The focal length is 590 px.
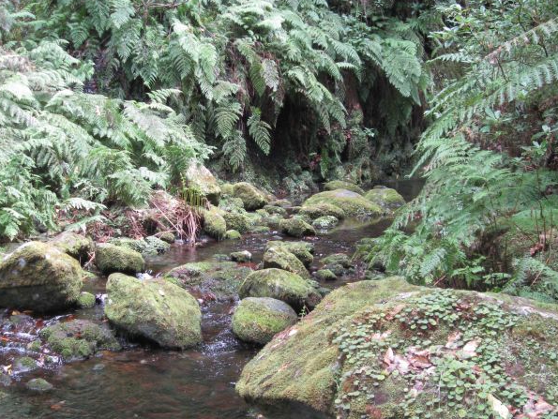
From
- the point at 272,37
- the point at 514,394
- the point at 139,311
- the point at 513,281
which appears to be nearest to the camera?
the point at 514,394

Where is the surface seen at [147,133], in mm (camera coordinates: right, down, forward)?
(-2012, -1159, 9146)

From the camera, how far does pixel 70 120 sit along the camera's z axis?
8927mm

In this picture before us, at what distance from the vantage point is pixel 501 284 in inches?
150

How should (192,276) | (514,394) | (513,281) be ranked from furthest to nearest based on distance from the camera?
(192,276), (513,281), (514,394)

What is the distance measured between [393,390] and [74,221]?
6.25m

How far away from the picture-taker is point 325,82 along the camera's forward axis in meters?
13.4

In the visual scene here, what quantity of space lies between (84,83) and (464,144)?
26.0 feet

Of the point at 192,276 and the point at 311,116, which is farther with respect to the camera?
the point at 311,116

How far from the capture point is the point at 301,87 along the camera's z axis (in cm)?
1177

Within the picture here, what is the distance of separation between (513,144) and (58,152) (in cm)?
600

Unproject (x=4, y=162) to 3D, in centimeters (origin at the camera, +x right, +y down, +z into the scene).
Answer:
(-336, -57, 726)

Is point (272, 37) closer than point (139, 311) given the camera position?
No

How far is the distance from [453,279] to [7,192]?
17.7ft

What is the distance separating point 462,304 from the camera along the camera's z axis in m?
2.90

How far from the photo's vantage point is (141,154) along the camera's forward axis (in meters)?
9.23

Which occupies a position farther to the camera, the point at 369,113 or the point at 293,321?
the point at 369,113

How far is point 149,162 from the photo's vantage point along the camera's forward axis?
30.4 feet

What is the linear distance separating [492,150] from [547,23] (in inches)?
51.1

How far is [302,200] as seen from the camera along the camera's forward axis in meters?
12.0

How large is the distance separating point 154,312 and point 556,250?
329cm

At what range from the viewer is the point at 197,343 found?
17.4ft

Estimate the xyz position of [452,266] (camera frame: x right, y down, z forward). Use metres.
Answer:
(1.17, 0.39, 4.00)
